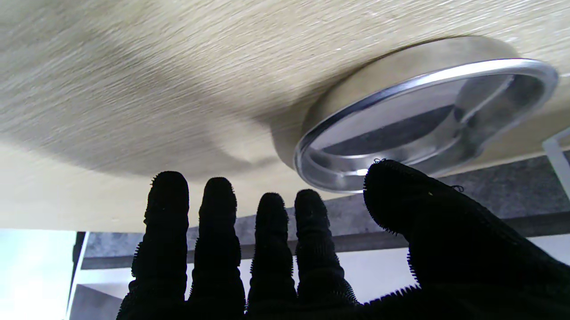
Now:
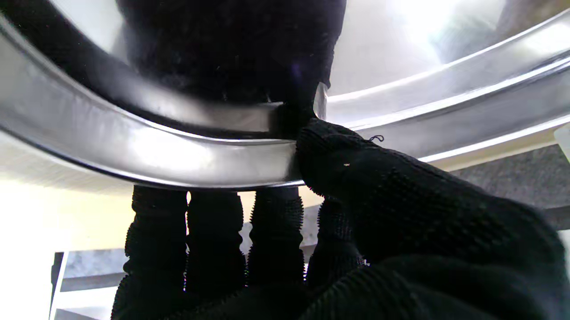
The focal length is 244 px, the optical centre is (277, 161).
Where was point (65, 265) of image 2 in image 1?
[86, 245]
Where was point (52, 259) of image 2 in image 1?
[74, 238]
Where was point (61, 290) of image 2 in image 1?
[82, 267]
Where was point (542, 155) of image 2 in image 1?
[537, 164]
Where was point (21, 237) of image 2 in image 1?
[56, 214]
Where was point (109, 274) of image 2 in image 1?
[125, 256]
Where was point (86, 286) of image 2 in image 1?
[104, 266]
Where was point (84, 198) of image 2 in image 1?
[118, 181]
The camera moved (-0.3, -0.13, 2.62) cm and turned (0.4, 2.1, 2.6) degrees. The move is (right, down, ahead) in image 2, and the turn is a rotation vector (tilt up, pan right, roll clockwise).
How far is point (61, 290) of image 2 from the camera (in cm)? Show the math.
Same point in image 1: (82, 267)
Lens distortion: small
Corrected for the turn = (82, 267) rotated by (-0.4, -2.1, -2.6) degrees = (72, 282)
Disparity in x = 72 − 61 = 11 px
Pixels from centre = 72 − 277 = -205 px
Depth = (focal length × move right − pixels from centre × move ahead) ÷ disparity = (244 × (-0.3) − (-205) × 2.62) ÷ 11 = (-73.2 − (-537.1)) ÷ 11 = 463.9 ÷ 11 = 42.2 cm
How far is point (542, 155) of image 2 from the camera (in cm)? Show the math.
Same point in image 1: (537, 164)
Lens distortion: too large to triangulate
Depth by eye ≈ 28.4 cm
